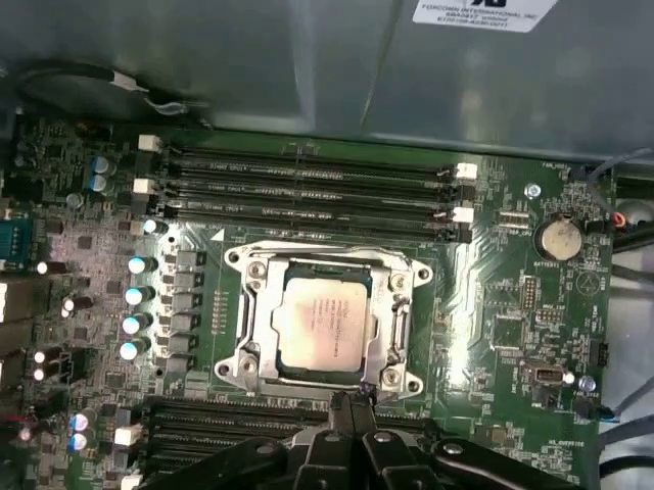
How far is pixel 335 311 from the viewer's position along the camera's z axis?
0.195m

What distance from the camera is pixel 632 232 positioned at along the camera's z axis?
215mm

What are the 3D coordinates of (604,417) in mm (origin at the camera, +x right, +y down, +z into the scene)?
(129, 77, 186)

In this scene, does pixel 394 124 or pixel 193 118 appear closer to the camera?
pixel 394 124

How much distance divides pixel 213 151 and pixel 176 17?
88 mm

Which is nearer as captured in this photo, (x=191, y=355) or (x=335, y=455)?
(x=335, y=455)

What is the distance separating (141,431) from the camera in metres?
0.186

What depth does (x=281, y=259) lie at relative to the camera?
0.197 metres

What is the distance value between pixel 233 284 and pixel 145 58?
0.347 ft

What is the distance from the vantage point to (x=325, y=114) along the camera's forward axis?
177mm

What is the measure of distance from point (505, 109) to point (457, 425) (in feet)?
0.494

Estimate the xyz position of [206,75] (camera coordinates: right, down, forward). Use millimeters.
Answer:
(-45, -66, 152)

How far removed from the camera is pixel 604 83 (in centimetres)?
12.6

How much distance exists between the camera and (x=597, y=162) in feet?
0.663

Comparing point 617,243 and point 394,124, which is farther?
point 617,243

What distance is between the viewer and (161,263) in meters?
0.202

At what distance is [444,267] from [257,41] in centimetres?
13.5

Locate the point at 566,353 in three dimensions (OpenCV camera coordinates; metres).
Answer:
(0.123, 0.053, 0.205)

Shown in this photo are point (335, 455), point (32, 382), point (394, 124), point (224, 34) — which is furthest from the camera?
point (32, 382)

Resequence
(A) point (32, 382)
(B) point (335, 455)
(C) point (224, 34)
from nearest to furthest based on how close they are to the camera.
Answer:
1. (B) point (335, 455)
2. (C) point (224, 34)
3. (A) point (32, 382)

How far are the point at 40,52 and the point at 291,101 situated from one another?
0.090 metres

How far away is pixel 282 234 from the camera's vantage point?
7.99 inches

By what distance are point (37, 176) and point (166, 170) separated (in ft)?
0.227
